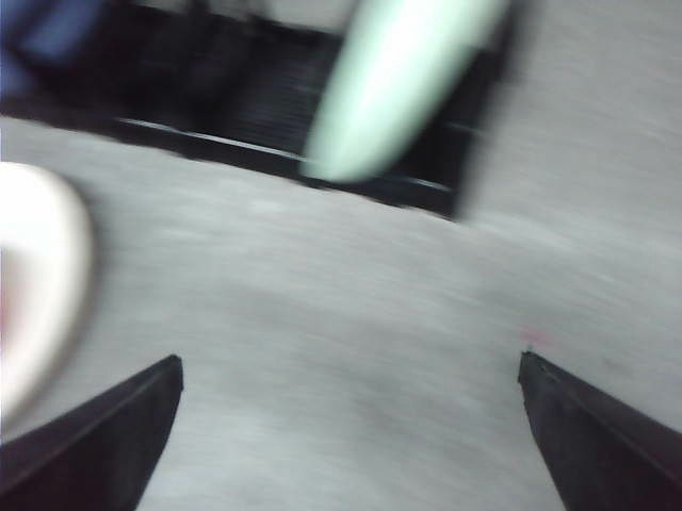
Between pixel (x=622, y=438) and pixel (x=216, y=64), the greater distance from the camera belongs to pixel (x=216, y=64).
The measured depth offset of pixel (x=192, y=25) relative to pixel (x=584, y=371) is 44mm.
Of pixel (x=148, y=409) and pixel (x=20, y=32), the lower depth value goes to pixel (x=148, y=409).
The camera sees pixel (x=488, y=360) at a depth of 236mm.
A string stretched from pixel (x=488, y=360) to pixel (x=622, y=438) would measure 160mm.
